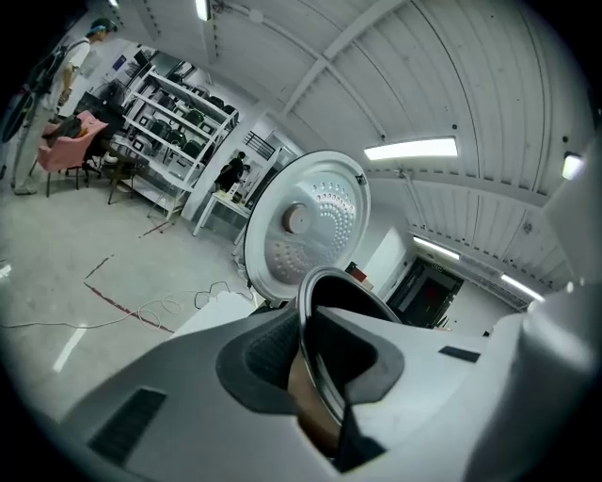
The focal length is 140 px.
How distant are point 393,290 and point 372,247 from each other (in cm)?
231.6

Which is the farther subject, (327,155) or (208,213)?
(208,213)

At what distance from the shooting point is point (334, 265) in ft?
1.014

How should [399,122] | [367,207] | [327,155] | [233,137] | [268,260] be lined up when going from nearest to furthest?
1. [327,155]
2. [268,260]
3. [367,207]
4. [399,122]
5. [233,137]

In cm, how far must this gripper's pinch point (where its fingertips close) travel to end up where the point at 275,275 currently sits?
10.9

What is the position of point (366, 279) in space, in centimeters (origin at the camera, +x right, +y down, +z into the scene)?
(140.7, 93.0, 302.9)

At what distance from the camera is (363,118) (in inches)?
61.18

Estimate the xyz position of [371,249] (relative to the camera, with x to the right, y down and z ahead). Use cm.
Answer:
(156.8, 24.9, 317.5)

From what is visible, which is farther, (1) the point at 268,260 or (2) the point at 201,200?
(2) the point at 201,200

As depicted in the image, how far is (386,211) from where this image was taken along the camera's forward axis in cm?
329.1

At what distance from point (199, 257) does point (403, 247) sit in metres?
4.539

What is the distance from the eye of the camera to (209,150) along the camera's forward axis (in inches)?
76.31

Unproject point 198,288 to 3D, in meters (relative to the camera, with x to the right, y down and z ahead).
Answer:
(-1.047, 0.496, 1.172)

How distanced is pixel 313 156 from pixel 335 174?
5.9cm

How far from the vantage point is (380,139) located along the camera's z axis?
5.686 ft

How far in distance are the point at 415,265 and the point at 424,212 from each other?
2.612m

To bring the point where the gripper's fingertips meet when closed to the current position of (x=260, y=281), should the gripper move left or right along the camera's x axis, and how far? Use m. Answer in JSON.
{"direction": "left", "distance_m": 0.066}

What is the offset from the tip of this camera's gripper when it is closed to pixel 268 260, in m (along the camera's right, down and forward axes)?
(-0.057, -0.024, 0.076)

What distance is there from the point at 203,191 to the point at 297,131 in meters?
2.118

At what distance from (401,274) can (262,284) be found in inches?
201.58

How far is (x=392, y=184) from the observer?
2.469 meters

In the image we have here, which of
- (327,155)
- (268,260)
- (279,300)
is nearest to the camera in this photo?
(327,155)

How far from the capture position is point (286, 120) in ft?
7.434

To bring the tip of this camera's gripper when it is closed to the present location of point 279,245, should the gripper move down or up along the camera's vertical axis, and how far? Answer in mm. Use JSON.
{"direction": "up", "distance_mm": 44}

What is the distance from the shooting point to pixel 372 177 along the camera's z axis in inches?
97.44

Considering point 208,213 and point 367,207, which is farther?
point 208,213

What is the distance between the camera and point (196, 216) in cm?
228.4
